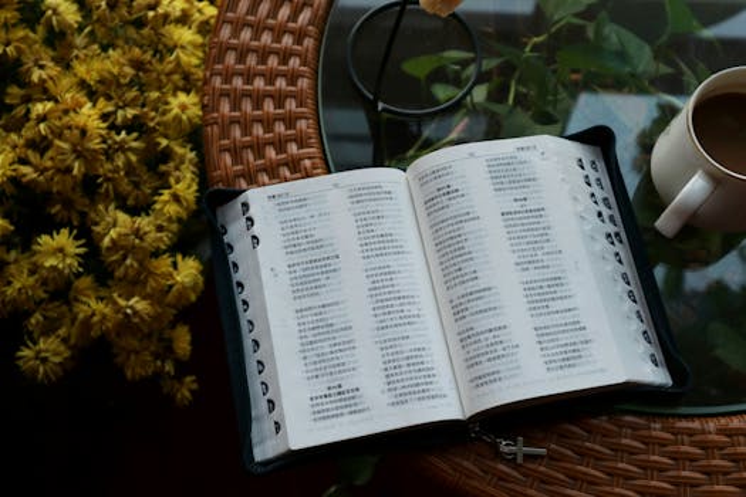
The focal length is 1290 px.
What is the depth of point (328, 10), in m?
0.879
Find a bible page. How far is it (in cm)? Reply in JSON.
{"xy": [350, 308], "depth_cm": 78.2}
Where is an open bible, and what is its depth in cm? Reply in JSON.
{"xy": [436, 291], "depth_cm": 79.1}
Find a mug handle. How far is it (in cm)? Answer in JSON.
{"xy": [685, 203], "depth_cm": 77.2}
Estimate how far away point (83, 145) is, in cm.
80.4
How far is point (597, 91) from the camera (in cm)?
87.9
